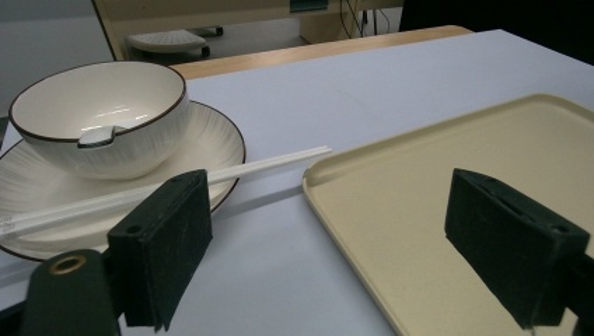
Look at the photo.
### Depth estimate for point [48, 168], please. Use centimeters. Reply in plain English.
Looking through the camera, point [48, 168] is about 24.7 cm away.

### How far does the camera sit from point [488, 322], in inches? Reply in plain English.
Point [488, 322] sits 7.4 in from the camera.

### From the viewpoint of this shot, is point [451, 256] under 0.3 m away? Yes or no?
yes

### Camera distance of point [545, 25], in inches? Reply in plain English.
The z-distance from the camera to point [545, 25] is 32.7 in.

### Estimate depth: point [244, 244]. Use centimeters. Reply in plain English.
Point [244, 244] lies at roughly 22.1 cm from the camera.

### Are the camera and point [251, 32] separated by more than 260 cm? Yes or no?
no

